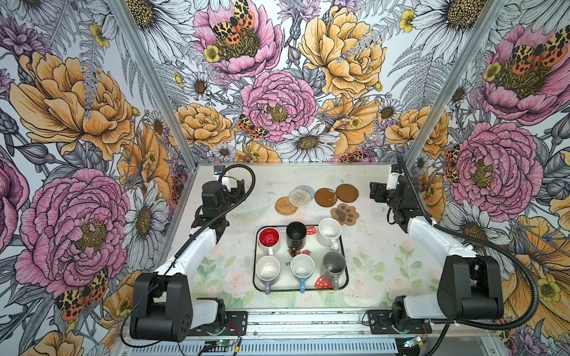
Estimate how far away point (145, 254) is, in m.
0.873
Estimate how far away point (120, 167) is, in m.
0.749
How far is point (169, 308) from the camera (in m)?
0.417
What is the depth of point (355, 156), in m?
1.264
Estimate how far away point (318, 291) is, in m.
0.813
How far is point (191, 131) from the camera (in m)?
1.123
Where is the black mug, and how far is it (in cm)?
(296, 232), 92.1 cm
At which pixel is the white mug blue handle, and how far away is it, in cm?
(302, 267), 85.8 cm
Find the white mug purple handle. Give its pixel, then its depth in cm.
(268, 268), 86.0 cm
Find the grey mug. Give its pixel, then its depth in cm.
(334, 262), 85.2 cm
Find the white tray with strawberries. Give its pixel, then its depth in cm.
(275, 267), 85.4 cm
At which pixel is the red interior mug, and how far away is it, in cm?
(269, 237), 93.2 cm
